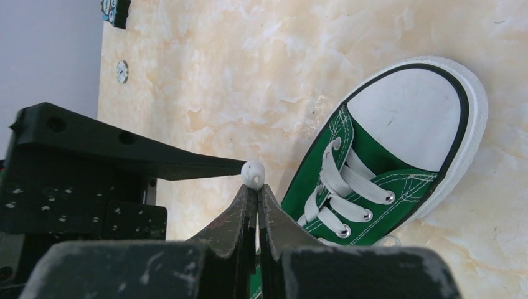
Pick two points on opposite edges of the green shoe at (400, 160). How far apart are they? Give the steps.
Actual size ≈ 8.9 cm
Edge pixels: (335, 110), (446, 195)
Apparent size = √((446 − 335)² + (195 − 110)²) = 140 px
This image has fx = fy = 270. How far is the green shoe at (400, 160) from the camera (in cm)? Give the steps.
Depth = focal length × actual size ÷ apparent size = 270 × 8.9 ÷ 140 = 17.2 cm
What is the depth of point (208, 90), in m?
0.327
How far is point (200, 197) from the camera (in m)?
0.357
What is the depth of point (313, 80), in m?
0.237
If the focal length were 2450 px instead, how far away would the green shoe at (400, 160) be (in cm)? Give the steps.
Depth = focal length × actual size ÷ apparent size = 2450 × 8.9 ÷ 140 = 155.8 cm
